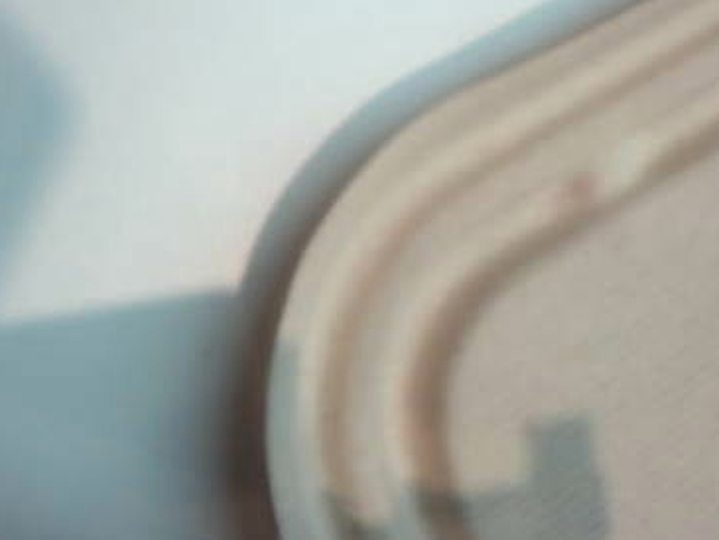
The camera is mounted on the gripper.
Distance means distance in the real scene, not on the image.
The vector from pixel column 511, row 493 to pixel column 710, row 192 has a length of 50 mm.
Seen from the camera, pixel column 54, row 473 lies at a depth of 109 mm.
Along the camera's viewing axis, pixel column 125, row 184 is 106 mm out.
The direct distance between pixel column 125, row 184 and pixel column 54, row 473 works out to 35 mm.
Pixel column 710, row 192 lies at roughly 122 mm from the camera.
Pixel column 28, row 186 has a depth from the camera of 103 mm.
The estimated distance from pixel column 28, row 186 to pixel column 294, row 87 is 32 mm.
